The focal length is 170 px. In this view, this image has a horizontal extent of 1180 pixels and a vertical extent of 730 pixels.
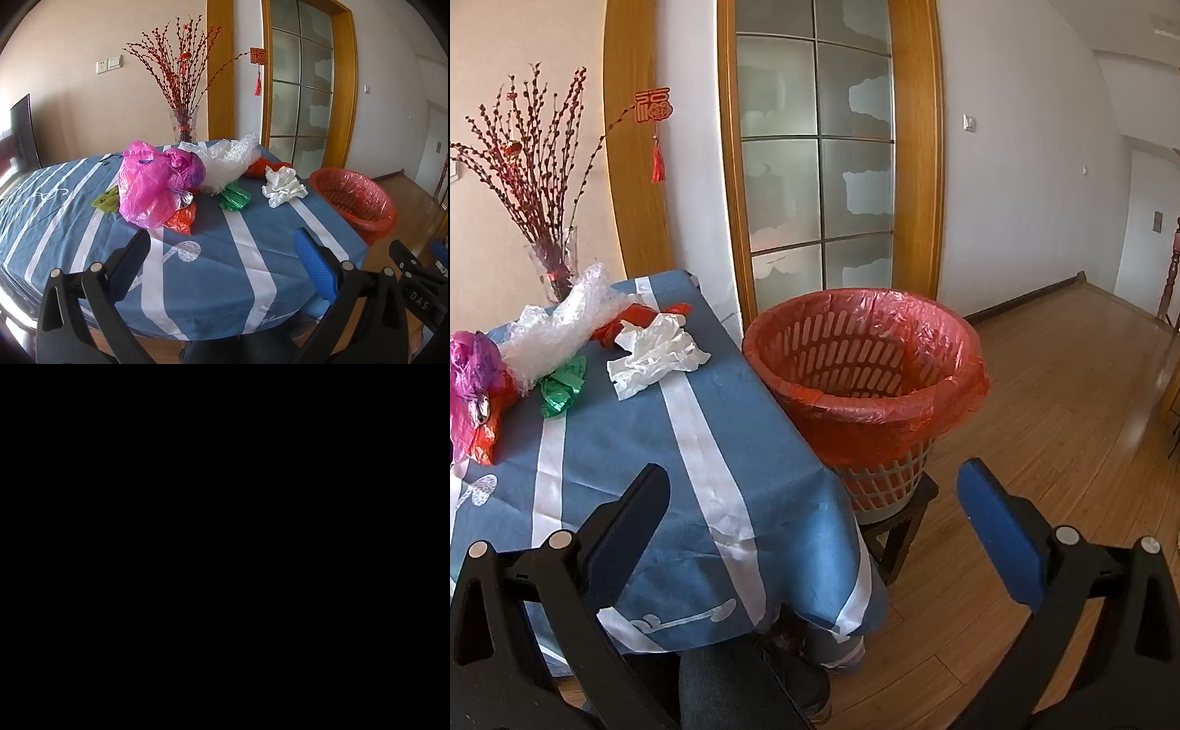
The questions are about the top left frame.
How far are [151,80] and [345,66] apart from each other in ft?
5.48

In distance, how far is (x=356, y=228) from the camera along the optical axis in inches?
10.48

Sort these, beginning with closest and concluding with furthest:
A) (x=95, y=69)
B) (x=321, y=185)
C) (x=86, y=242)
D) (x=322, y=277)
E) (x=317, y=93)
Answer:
(x=322, y=277) → (x=86, y=242) → (x=321, y=185) → (x=95, y=69) → (x=317, y=93)

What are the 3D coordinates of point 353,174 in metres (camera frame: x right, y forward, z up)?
(0.433, 0.448, 0.028)

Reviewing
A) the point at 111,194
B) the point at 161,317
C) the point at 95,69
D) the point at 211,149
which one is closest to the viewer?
the point at 161,317

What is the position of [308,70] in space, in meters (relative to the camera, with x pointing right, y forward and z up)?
(0.783, 1.186, 1.028)

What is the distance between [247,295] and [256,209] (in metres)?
0.16

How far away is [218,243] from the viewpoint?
0.23 metres

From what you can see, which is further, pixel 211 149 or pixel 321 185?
pixel 321 185

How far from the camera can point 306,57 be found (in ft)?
3.65

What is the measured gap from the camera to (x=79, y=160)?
1.797 feet

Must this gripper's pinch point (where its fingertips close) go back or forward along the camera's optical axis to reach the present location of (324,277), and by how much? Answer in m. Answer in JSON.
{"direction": "back", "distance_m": 0.067}

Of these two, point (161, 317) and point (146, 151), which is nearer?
point (161, 317)

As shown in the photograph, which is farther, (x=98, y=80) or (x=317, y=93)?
(x=317, y=93)

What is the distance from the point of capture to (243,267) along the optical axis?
198 mm

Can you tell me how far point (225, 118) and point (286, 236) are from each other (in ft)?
2.88

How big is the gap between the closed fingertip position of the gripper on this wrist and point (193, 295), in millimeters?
103

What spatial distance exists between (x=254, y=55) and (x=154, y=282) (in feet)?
2.07

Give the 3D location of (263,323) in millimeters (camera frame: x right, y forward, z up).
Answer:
(64, 198, -221)

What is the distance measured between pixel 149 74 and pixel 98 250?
3.063ft

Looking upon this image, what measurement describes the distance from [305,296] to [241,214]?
170mm

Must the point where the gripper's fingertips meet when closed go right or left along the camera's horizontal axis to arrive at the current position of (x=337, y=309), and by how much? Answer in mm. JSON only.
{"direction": "right", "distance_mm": 41}

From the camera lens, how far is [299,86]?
1.25 meters

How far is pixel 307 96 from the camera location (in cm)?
131.8

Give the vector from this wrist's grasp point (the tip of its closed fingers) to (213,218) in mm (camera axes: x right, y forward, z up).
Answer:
(-15, 150, -23)

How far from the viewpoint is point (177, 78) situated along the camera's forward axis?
535 millimetres

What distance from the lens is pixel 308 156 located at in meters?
1.65
